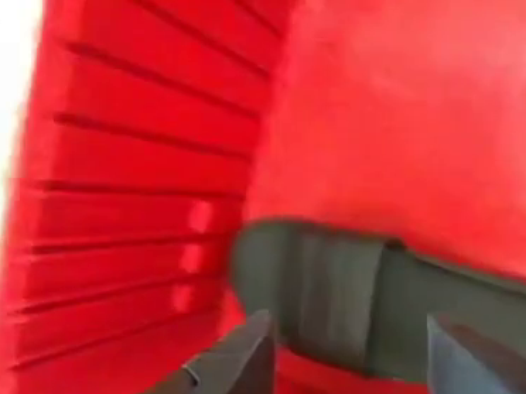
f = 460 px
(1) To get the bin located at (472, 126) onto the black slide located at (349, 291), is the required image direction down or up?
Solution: down
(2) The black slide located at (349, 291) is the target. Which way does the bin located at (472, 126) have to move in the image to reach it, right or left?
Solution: left
